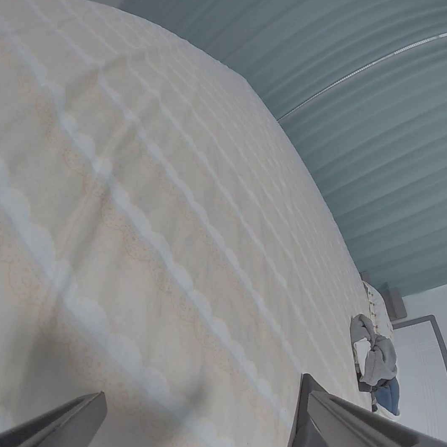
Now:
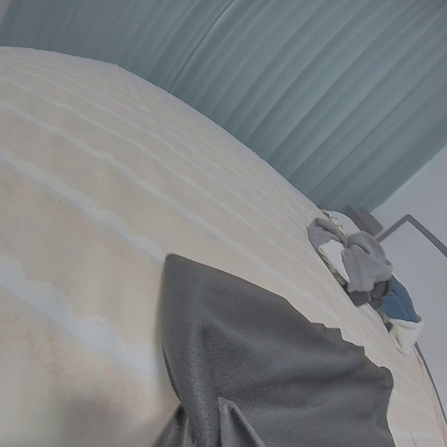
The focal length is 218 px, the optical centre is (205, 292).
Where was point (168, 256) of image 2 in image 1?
[303, 371]
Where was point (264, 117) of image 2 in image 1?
[352, 179]
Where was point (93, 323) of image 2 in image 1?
[285, 409]
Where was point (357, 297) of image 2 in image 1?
[363, 386]
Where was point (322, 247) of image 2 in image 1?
[356, 343]
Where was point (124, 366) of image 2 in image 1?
[289, 427]
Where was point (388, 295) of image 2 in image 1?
[384, 387]
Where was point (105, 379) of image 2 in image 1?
[285, 432]
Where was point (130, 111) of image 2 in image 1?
[280, 193]
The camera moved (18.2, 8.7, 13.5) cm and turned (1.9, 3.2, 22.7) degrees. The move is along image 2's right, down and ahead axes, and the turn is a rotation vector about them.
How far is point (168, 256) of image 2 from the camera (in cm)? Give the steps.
Same point in image 1: (303, 371)
Lens distortion: too large to triangulate
Estimated depth ~ 15.0 cm
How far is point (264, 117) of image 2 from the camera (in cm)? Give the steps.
Same point in image 1: (352, 179)
Lens distortion: too large to triangulate
Estimated depth ~ 111.0 cm
